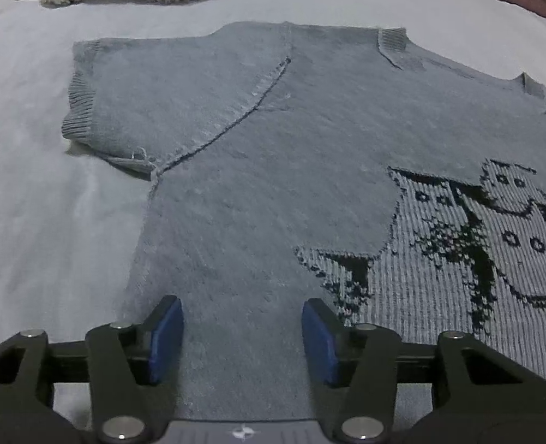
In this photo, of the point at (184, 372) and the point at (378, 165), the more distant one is the point at (378, 165).
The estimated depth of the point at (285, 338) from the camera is 16.4 centimeters.
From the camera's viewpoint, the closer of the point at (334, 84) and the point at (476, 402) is the point at (476, 402).
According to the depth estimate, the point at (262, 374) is 15.3 centimeters from the camera.
